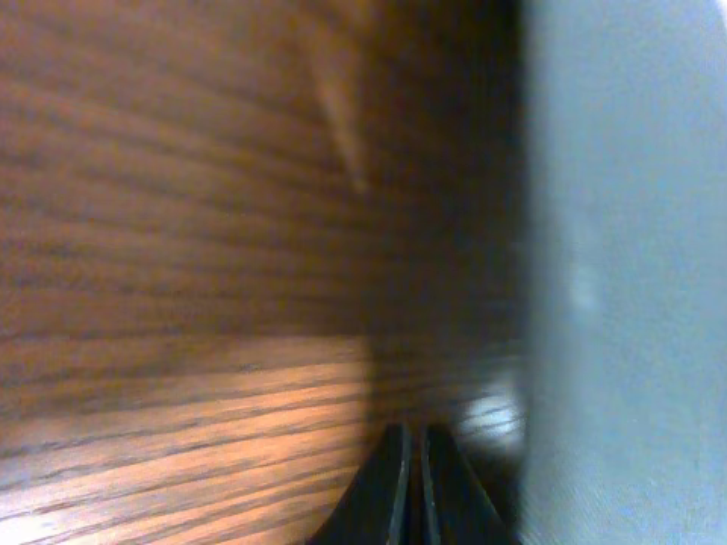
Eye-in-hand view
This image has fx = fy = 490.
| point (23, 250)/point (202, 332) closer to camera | point (23, 250) |
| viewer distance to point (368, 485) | 68 mm |
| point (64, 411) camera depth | 83 mm |
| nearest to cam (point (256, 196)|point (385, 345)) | point (256, 196) |
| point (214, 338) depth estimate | 97 mm |
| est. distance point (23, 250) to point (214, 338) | 34 mm |
